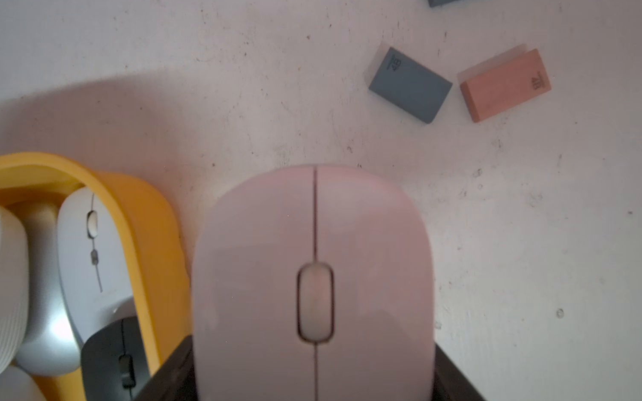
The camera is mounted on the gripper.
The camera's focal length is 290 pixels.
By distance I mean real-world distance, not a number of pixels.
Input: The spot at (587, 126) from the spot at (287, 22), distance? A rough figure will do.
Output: Approx. 0.20 m.
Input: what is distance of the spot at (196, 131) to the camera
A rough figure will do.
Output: Approx. 0.19 m.
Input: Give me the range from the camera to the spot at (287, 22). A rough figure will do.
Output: Approx. 0.19 m.
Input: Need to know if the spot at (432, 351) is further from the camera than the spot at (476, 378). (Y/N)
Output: N.
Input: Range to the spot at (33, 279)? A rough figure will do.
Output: Approx. 0.18 m.
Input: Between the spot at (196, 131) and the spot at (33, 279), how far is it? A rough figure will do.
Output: Approx. 0.13 m.
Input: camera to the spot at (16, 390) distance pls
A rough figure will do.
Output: Approx. 0.19 m.
